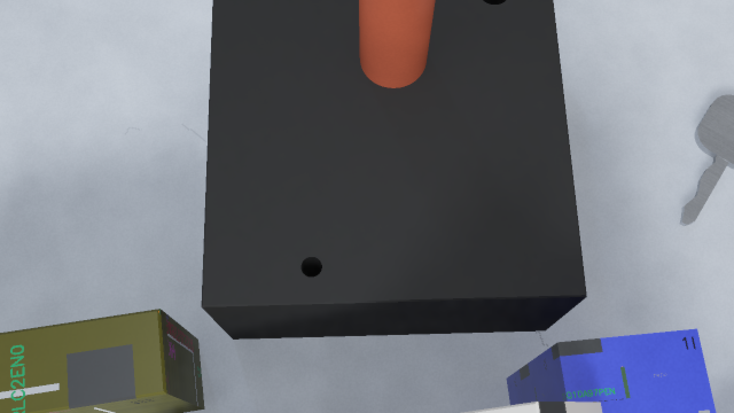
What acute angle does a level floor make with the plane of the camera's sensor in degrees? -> 18 degrees
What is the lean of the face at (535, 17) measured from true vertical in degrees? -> 90 degrees
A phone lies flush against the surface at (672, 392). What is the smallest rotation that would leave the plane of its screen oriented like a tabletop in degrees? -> 0 degrees
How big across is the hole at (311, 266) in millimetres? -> 6 mm
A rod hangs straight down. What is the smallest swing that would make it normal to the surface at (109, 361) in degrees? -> 0 degrees
